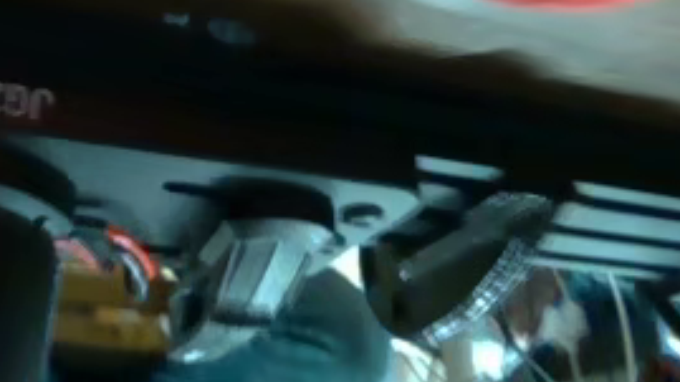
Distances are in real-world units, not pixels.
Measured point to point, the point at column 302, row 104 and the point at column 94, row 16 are 46mm apart.
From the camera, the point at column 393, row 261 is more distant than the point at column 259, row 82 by 59mm.
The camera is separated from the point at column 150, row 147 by 145mm.
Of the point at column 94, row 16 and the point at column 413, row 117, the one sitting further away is the point at column 413, row 117.
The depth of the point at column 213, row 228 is 187mm.
